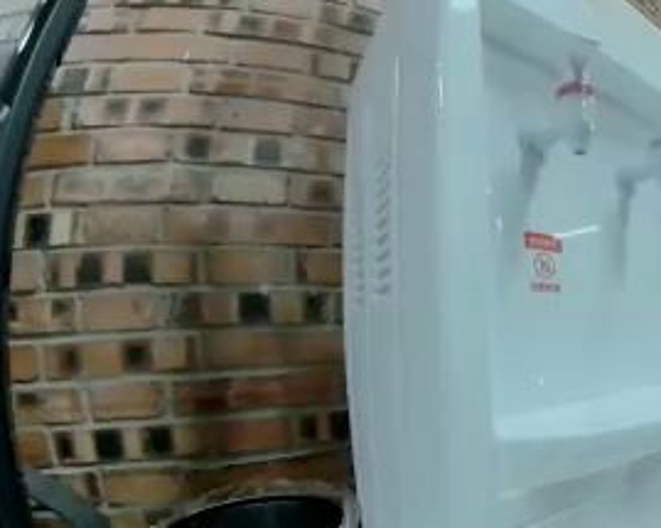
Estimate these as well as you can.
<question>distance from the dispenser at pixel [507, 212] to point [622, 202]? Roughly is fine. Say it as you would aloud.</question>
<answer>one hundred twenty-nine millimetres</answer>
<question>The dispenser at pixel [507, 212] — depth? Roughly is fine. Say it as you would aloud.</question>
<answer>two hundred twenty-five millimetres</answer>
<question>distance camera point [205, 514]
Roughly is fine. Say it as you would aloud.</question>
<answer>four hundred fifty-seven millimetres</answer>
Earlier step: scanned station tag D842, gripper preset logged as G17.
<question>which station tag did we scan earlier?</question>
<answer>The station tag scanned earlier was D842.</answer>
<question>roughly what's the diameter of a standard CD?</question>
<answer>A standard CD is 12 cm across.</answer>
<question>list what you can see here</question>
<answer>I can see a water dispenser with taps and a warning label, a brick-patterned wall, a dark edge on the left and a round black opening at the bottom.</answer>
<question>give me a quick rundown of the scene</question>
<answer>A white water dispenser with taps stands on the right, next to a brick-patterned wall. There's a dark frame-like edge down the left side and a round black opening with a pale rim at the bottom.</answer>
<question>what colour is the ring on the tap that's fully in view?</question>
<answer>The ring on that tap is red.</answer>
